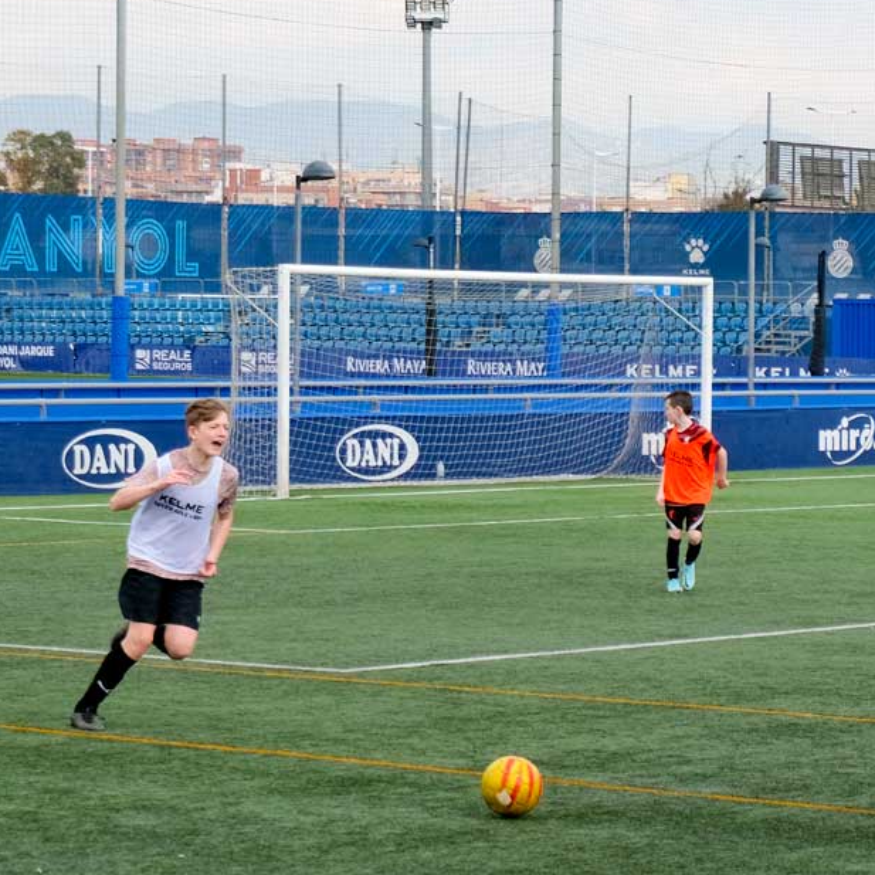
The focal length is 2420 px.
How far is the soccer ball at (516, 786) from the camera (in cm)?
903.9
